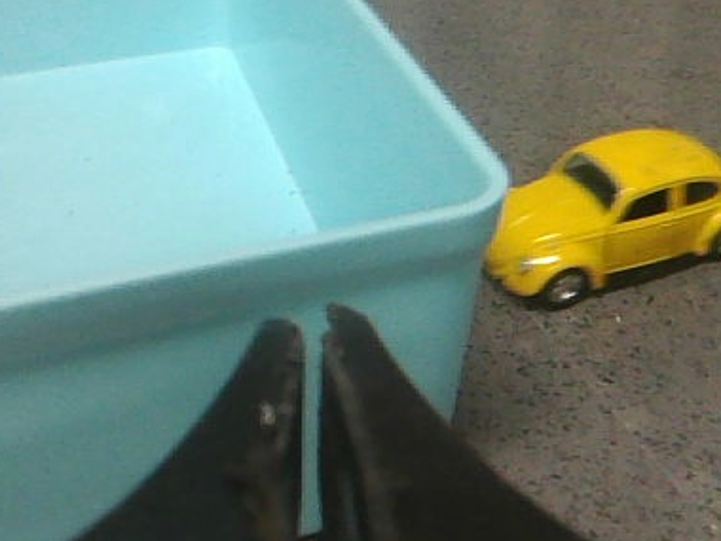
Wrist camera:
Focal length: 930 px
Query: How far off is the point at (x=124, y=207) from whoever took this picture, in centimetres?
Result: About 37.3 cm.
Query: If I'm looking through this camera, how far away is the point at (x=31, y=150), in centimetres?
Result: About 40.4 cm.
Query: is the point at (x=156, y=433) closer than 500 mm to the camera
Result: Yep.
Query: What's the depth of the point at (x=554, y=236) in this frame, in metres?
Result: About 0.317 m.
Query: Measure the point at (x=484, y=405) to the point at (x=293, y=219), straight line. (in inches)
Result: About 4.4 in.
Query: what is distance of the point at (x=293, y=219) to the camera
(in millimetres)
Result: About 367 mm.
